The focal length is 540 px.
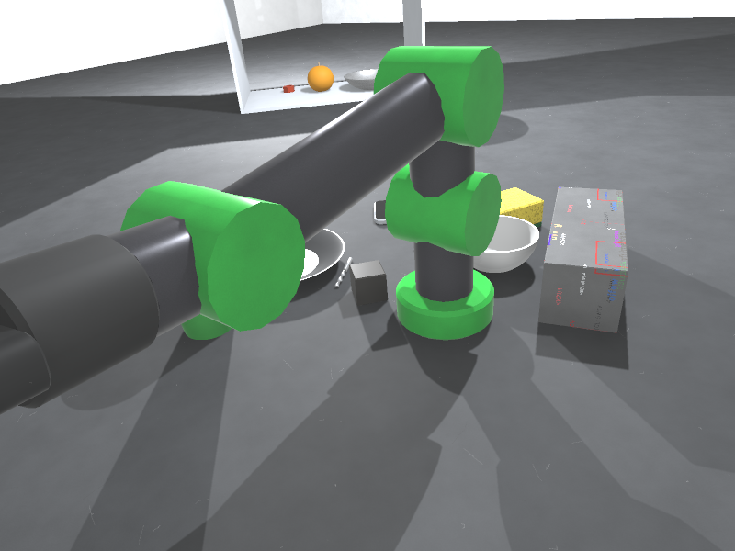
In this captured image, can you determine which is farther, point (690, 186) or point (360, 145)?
point (690, 186)

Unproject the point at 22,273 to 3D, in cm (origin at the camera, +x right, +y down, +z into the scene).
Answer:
(-14.8, -0.1, 22.9)

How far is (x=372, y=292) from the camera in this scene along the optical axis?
0.607 meters

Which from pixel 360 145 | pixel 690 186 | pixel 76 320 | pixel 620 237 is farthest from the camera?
pixel 690 186

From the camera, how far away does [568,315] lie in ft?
1.777

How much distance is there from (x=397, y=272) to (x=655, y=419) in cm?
33.2

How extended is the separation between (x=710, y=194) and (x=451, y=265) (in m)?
0.525

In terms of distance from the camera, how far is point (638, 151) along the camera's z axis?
986 mm

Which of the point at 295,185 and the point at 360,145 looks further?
the point at 360,145

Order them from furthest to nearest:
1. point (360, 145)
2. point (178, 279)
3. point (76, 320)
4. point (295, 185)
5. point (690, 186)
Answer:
point (690, 186), point (360, 145), point (295, 185), point (178, 279), point (76, 320)

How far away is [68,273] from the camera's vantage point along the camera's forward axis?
23.9cm

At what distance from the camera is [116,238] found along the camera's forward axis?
0.276 meters

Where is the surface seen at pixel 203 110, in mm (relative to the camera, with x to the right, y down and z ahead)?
(-492, -495, 1605)

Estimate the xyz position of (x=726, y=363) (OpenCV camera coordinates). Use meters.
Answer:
(0.324, 0.079, 0.483)

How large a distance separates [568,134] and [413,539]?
96.8 centimetres

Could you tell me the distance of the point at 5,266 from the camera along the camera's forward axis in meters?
0.231

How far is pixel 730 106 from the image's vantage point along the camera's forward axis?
119.9 cm

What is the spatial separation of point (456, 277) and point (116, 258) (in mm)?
343

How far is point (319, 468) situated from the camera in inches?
16.43

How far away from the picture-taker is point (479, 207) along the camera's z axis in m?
0.487

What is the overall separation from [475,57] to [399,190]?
13.9cm

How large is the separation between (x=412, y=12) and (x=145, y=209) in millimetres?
1470

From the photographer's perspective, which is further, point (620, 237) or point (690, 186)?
point (690, 186)
